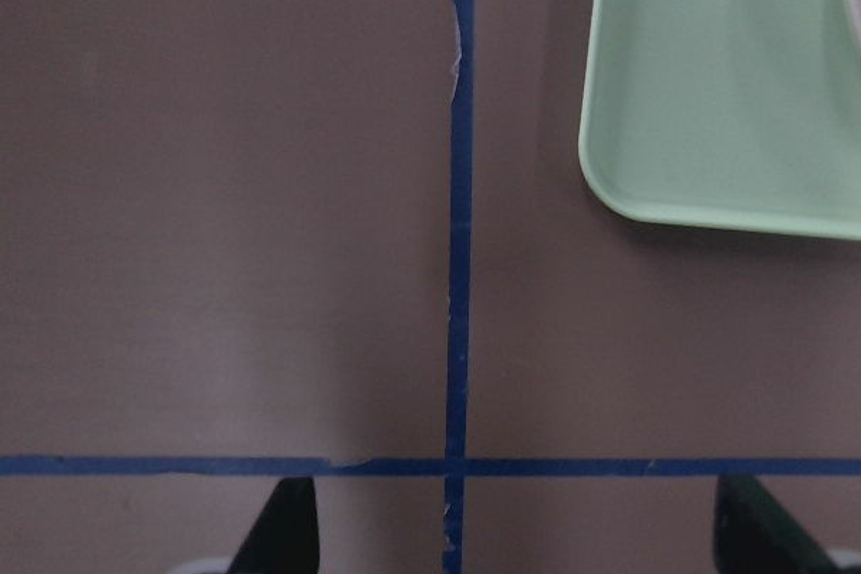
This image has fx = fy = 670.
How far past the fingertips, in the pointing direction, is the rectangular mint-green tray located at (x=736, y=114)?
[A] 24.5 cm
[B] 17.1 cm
B
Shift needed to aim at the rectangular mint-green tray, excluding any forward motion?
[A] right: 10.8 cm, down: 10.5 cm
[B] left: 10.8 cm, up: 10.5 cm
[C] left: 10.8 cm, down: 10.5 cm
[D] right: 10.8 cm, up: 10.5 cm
D
